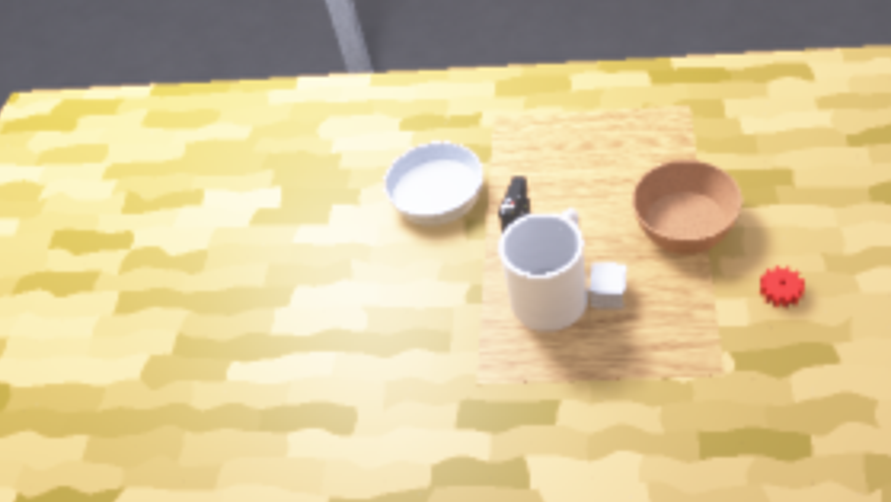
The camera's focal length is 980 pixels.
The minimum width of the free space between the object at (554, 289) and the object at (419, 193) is 5 inches.
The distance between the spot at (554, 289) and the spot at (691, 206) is 9 inches.
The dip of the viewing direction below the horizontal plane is 49°.
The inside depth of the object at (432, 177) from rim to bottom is 1 inch.
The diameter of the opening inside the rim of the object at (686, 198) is 5 inches.
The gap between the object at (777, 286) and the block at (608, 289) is 6 inches.
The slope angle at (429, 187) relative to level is 0°.
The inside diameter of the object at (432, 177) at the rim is 5 inches.
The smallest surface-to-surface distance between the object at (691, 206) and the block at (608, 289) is 2 inches.
